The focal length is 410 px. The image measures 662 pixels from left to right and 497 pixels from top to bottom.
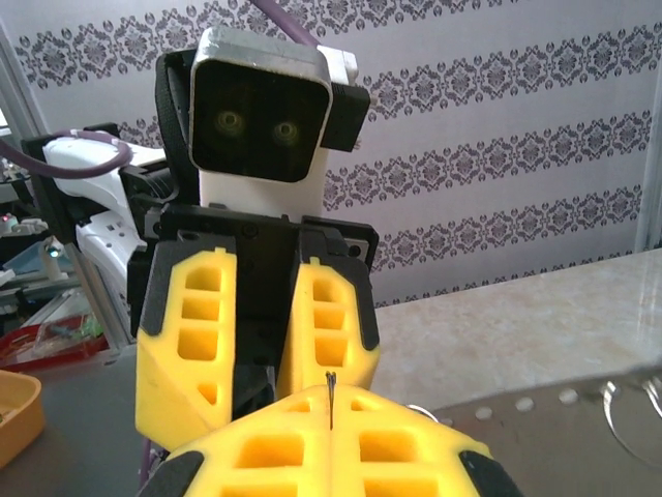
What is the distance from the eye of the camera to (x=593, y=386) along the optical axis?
1.524 feet

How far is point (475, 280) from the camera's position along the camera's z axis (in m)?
0.787

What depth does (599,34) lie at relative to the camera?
64.3cm

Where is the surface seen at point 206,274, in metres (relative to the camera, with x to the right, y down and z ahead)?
(-0.041, 0.007, 0.132)

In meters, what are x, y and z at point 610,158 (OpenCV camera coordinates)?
(0.504, -0.169, 0.726)

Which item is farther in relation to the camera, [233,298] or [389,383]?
[389,383]

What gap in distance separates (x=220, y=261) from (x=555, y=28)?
2.384 ft

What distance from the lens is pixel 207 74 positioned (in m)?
0.120

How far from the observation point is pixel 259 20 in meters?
0.583

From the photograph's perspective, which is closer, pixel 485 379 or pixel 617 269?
pixel 485 379

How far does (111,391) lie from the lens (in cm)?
61.1

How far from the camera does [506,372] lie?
1.676 ft

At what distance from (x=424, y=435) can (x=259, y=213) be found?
0.122 metres

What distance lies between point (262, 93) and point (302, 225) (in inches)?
2.12

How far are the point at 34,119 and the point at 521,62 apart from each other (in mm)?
754

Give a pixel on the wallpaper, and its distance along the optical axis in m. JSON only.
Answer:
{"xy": [497, 155], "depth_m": 0.702}

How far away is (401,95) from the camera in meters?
0.648

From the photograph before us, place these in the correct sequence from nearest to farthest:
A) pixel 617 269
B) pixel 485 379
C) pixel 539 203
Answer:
pixel 485 379 < pixel 617 269 < pixel 539 203
